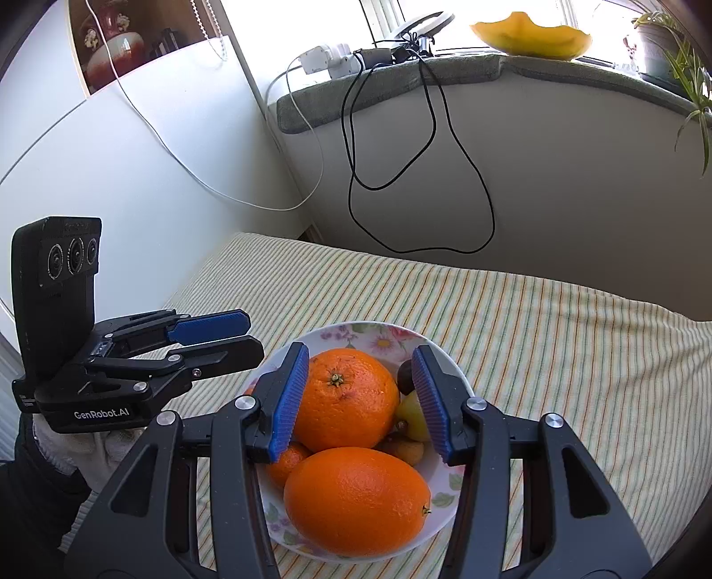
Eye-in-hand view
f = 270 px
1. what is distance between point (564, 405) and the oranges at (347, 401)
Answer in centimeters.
15.3 cm
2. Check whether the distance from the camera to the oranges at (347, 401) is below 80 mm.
nope
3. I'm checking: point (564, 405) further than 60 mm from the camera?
yep
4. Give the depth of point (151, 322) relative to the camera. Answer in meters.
0.151 m
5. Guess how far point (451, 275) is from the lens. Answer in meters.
0.254 m
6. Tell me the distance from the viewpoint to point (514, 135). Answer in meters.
0.279 m
